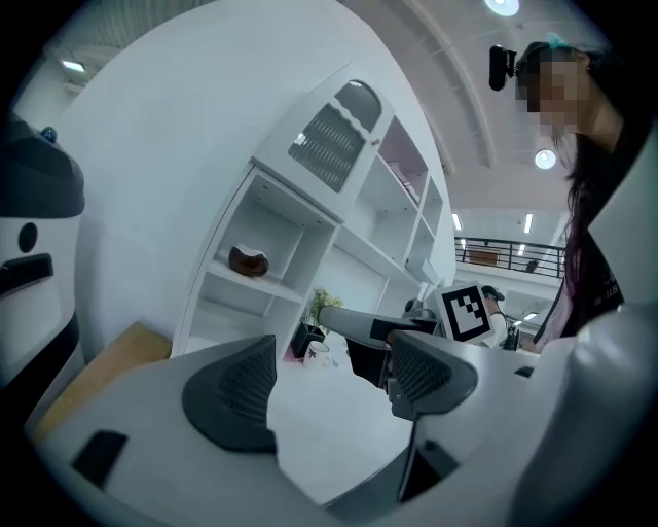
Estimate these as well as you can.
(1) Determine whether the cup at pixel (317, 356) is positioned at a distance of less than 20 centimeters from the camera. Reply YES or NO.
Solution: NO
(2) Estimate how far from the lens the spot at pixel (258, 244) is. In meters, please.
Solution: 0.555 meters
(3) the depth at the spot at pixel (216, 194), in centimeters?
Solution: 27.6 centimeters
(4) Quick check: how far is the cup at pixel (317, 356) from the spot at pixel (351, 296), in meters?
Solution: 0.411 meters
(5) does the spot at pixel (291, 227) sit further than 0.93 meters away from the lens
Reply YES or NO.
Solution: NO
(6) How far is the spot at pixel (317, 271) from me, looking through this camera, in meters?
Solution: 0.438 meters
